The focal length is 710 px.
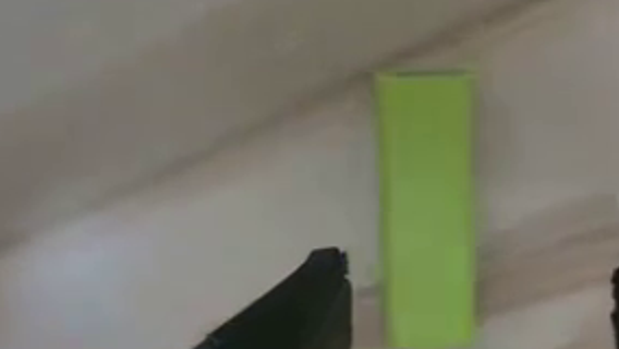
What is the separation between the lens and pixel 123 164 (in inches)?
7.96

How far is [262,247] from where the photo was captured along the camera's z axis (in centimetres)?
20.6

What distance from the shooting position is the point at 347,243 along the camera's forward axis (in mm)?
202

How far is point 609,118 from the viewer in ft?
0.60

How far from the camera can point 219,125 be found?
0.20 m

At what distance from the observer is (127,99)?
0.20 metres

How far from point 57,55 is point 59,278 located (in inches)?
2.52

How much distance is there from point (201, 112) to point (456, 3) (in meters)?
0.07

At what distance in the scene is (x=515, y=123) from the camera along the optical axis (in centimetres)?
18.6

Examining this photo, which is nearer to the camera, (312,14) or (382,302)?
(312,14)

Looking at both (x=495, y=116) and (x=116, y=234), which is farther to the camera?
(x=116, y=234)

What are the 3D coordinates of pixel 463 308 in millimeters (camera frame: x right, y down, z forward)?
(42, 37, 190)

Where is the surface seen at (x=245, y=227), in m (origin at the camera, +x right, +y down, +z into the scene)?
(-0.017, 0.015, 0.204)

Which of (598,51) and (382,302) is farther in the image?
(382,302)

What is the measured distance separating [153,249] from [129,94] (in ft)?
0.15

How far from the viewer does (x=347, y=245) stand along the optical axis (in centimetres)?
20.2

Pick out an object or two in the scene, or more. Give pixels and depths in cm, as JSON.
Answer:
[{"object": "lone yellow-green block", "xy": [430, 203], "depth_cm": 18.2}]

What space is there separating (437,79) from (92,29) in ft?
0.29
